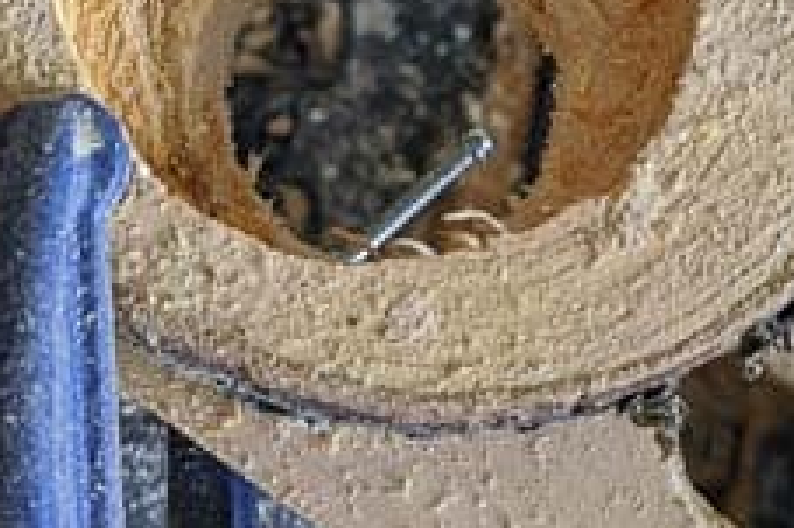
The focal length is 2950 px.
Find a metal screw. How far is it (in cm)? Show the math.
Position in the image: (424, 194)
Opposite edges: (344, 260), (487, 134)
Apparent size = √((487 − 344)² + (260 − 134)²) = 191 px
Physical size ≈ 3.8 cm
Distance = focal length × physical size / apparent size = 2950 × 3.8 / 191 = 58.7 cm
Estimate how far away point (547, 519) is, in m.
0.54
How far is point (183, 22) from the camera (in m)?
0.55
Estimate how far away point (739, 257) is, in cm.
50.2
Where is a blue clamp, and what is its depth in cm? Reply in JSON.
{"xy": [64, 466], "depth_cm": 47.9}
